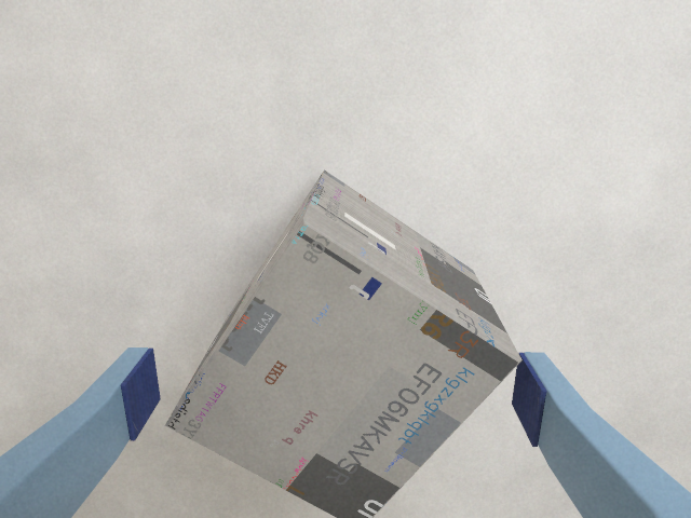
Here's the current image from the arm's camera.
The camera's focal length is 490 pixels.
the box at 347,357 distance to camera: 0.132 metres
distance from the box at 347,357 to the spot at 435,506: 0.144 metres
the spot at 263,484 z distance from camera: 0.234 metres
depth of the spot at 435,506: 0.235 metres
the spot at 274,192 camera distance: 0.184 metres
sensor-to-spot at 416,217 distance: 0.185 metres
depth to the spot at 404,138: 0.175 metres
